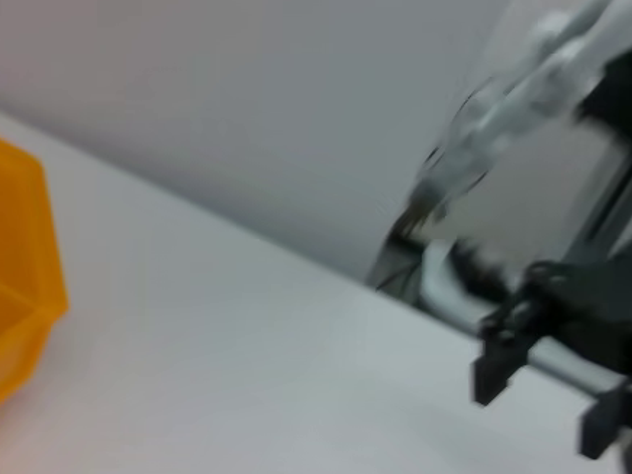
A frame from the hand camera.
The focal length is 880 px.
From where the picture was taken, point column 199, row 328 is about 55 centimeters away.
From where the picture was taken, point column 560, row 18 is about 198 centimeters away.
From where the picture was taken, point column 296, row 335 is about 59 centimeters away.
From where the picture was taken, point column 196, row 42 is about 69 centimeters away.
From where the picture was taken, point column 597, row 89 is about 175 centimeters away.
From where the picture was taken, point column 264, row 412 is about 50 centimeters away.
